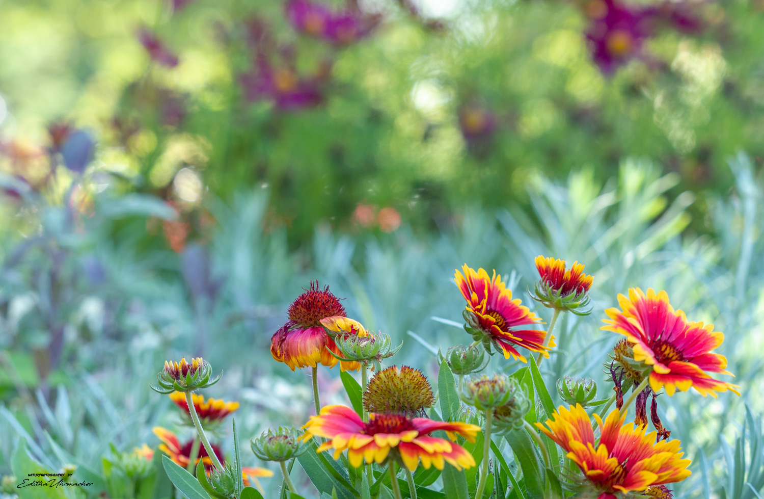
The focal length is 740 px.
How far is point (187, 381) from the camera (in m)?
0.317
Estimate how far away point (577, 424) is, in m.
0.298
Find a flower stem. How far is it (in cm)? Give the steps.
Location: (201, 431)
Endpoints: (186, 392), (219, 469)
Apparent size = √((219 − 186)² + (469 − 392)²) = 84 px
Actual size ≈ 3.6 cm
Depth = focal length × actual size ÷ apparent size = 740 × 3.6 ÷ 84 = 31.7 cm
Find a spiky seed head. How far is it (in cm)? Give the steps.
Location: (398, 392)
Endpoints: (363, 393), (432, 390)
Apparent size = √((432 − 363)² + (393 − 390)²) = 69 px
Actual size ≈ 2.8 cm
Depth = focal length × actual size ÷ apparent size = 740 × 2.8 ÷ 69 = 30.0 cm
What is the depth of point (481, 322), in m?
0.320
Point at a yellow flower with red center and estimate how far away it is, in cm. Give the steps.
Location: (390, 439)
Endpoints: (303, 428), (471, 455)
Apparent size = √((471 − 303)² + (455 − 428)²) = 170 px
Actual size ≈ 6.3 cm
Depth = focal length × actual size ÷ apparent size = 740 × 6.3 ÷ 170 = 27.4 cm
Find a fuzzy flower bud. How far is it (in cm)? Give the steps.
Location: (185, 376)
Endpoints: (151, 387), (221, 373)
Apparent size = √((221 − 151)² + (387 − 373)²) = 71 px
Actual size ≈ 3.1 cm
Depth = focal length × actual size ÷ apparent size = 740 × 3.1 ÷ 71 = 32.3 cm
